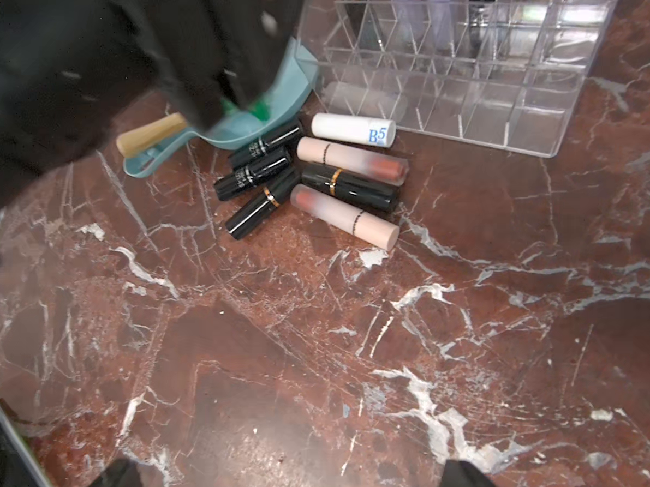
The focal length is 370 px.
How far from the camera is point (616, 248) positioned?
0.235 m

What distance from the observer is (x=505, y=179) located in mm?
268

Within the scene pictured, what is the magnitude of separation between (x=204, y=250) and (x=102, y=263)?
0.149 m

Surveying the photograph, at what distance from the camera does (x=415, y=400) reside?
9.83 inches

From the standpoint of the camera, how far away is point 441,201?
11.01 inches

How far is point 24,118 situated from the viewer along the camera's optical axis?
11.4 cm

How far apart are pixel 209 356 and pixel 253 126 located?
0.681 feet

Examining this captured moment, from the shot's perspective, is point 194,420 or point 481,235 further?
point 194,420

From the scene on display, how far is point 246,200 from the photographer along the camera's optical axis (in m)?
0.345

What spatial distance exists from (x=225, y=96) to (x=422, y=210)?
0.596 feet

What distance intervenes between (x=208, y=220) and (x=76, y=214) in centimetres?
22.0

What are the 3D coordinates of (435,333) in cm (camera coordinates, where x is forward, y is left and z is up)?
(25.7, -7.3, -5.8)

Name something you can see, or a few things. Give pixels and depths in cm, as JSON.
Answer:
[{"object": "organizer", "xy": [514, 122], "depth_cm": 27.4}]

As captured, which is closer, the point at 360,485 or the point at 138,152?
the point at 360,485

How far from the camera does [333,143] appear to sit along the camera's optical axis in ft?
1.063

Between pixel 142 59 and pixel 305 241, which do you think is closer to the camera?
pixel 142 59

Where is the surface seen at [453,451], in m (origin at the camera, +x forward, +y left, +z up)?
(0.235, -0.080, -0.122)

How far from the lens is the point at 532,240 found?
9.91 inches
